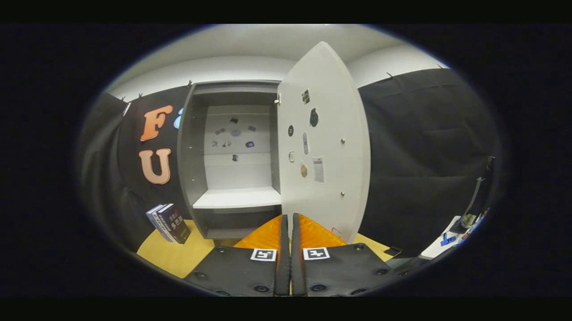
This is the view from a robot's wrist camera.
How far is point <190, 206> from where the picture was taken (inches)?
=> approx. 17.0 inches
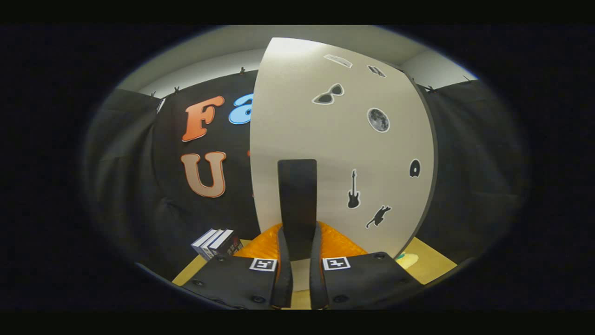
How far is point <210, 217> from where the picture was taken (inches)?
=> approx. 29.9 inches
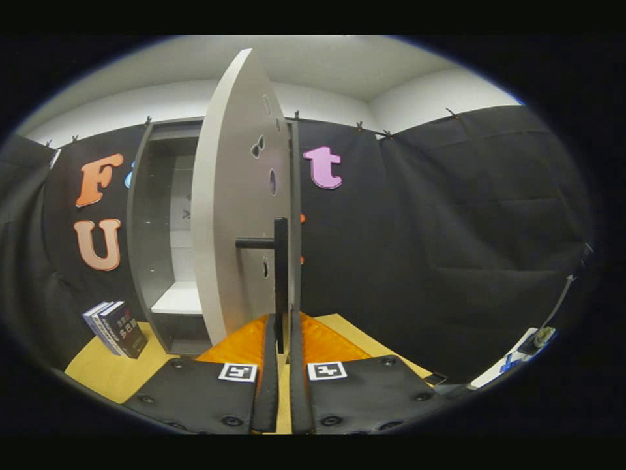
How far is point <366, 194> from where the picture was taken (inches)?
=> approx. 47.4 inches
